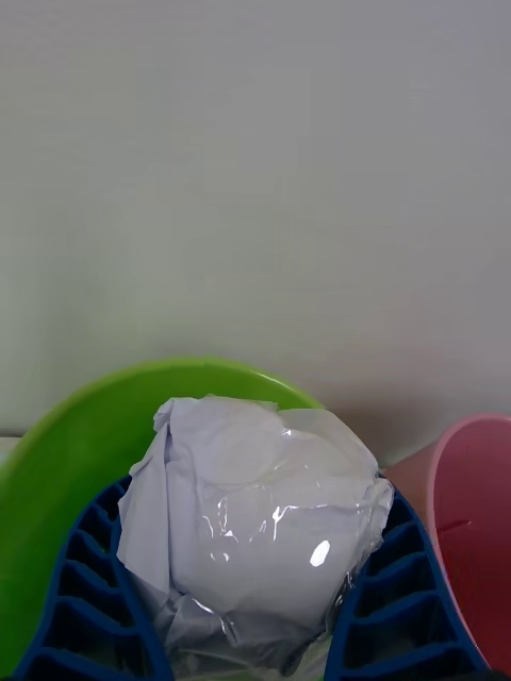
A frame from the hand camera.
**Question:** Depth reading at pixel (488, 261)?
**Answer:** 0.245 m

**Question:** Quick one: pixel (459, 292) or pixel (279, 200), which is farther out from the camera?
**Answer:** pixel (459, 292)

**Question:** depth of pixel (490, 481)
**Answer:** 0.298 m

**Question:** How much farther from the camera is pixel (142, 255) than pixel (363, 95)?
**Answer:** 0.053 m

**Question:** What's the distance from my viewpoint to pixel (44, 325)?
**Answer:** 0.261 m

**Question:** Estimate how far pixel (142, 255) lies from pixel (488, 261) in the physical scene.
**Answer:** 0.200 m

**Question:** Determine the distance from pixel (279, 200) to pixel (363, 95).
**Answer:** 0.058 m

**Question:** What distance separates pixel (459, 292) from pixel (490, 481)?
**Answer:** 0.142 m

